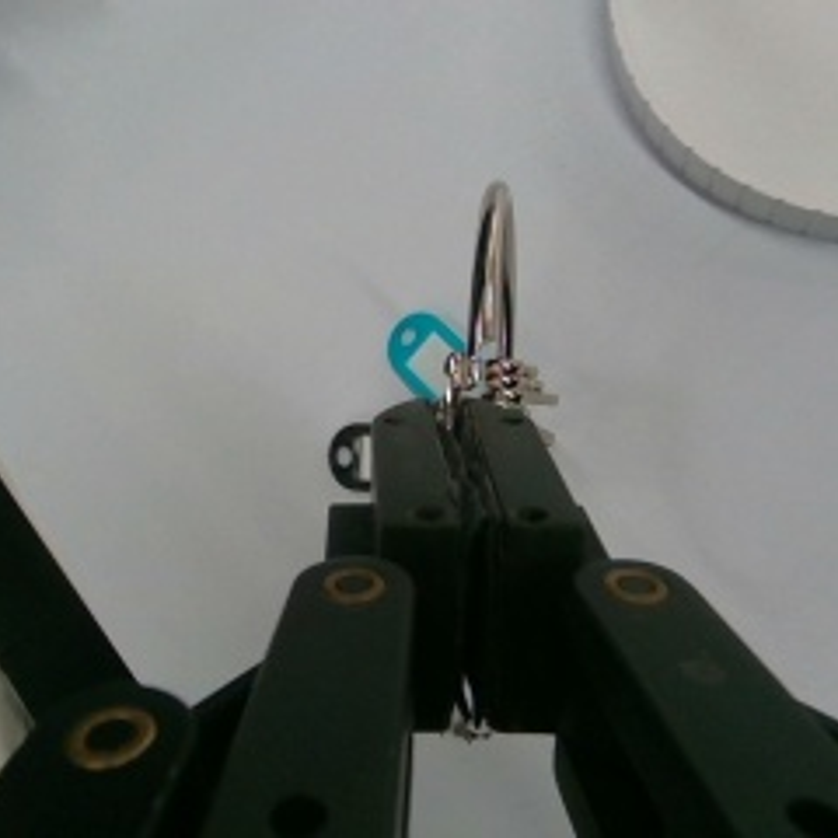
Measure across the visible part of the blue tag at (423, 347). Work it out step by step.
Actual span ~ 2.2 cm
Edge pixels: (409, 380), (436, 320)
Apparent span = sqrt((436 - 409)**2 + (380 - 320)**2) = 66 px
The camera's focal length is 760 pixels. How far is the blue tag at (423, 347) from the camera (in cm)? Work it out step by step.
Depth = focal length * actual span / apparent span = 760 * 2.2 / 66 = 25.3 cm
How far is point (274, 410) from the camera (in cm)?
26.3
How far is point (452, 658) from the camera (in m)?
0.081
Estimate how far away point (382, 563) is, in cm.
7.6
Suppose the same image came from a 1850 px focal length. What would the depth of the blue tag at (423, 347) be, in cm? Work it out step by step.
Depth = focal length * actual span / apparent span = 1850 * 2.2 / 66 = 61.7 cm
